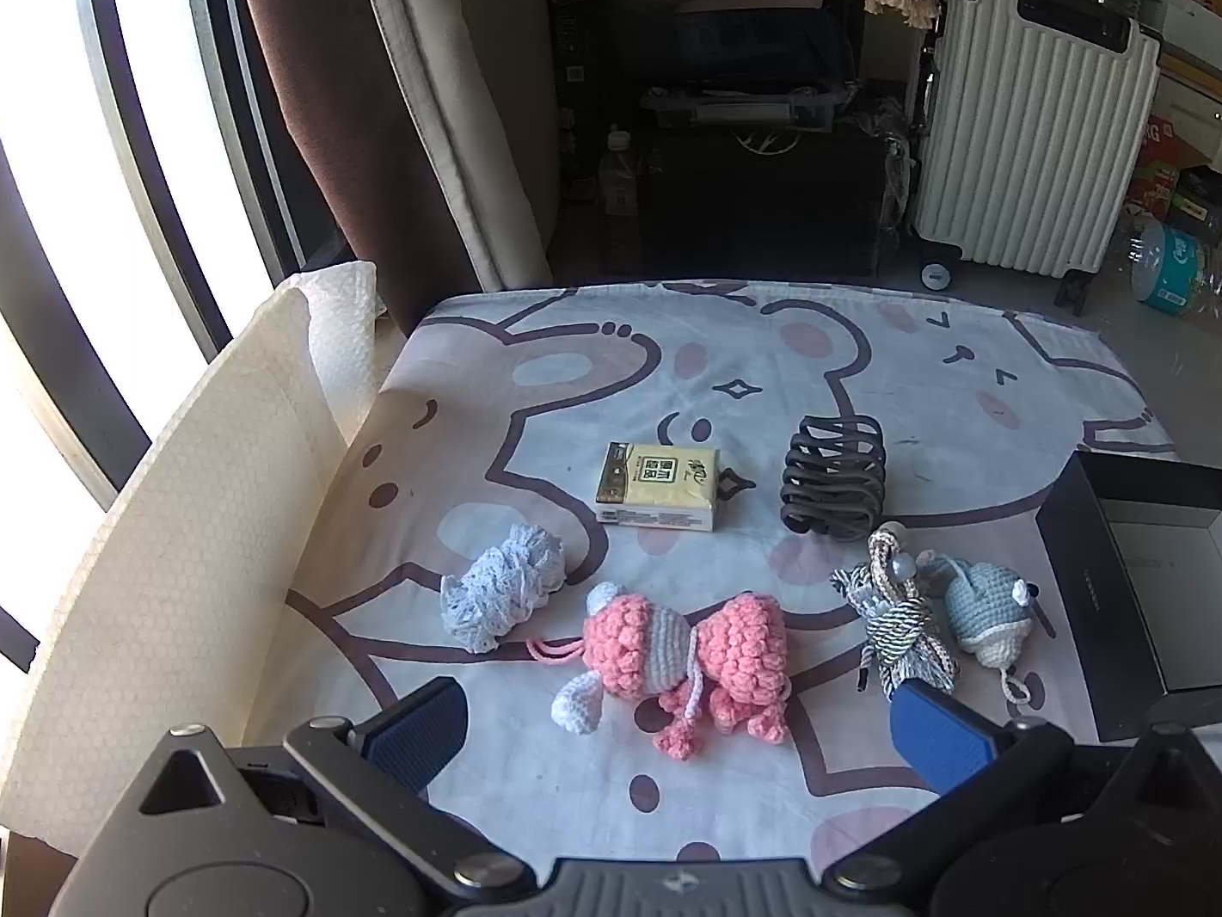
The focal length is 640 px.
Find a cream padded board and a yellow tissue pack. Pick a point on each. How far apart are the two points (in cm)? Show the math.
Cream padded board: at (191, 559), depth ≈ 28.5 cm
Yellow tissue pack: at (659, 485), depth ≈ 39.6 cm
Gap in the image plane ≈ 26.6 cm
Depth gap = 39.6 - 28.5 = 11.1 cm
Total distance = sqrt(gap in the image plane^2 + depth gap^2) = sqrt(26.6^2 + 11.1^2) = 28.8 cm
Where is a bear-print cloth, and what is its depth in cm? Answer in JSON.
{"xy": [526, 766], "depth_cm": 31.7}
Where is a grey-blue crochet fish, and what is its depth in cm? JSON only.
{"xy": [990, 604], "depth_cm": 32.5}
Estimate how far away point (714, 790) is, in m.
0.31
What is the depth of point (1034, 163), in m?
0.73
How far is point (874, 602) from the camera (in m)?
0.34
